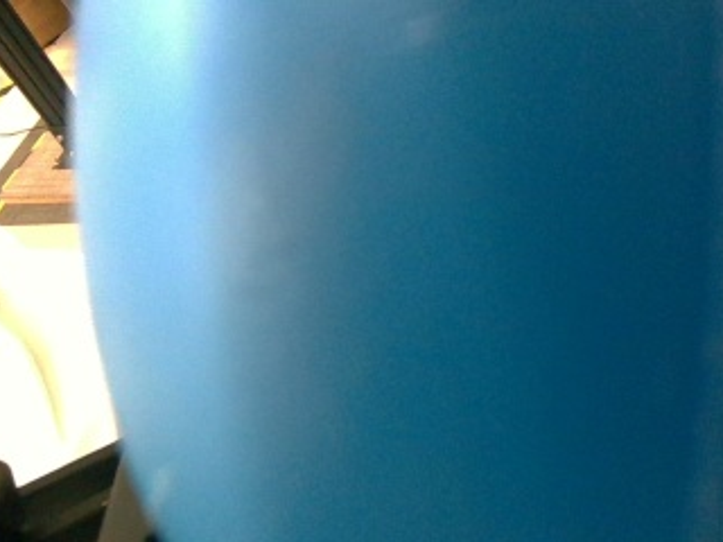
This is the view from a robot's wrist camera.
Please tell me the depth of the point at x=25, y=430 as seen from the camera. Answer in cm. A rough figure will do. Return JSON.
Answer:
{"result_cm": 29}
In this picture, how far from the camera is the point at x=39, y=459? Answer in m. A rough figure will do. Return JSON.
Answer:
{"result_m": 0.28}
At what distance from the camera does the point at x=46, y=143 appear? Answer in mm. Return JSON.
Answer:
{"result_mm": 1566}
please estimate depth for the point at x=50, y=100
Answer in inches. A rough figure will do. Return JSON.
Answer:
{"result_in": 54}
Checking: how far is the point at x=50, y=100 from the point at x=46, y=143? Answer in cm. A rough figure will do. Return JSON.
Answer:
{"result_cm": 23}
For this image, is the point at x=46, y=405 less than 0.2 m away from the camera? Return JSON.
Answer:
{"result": false}
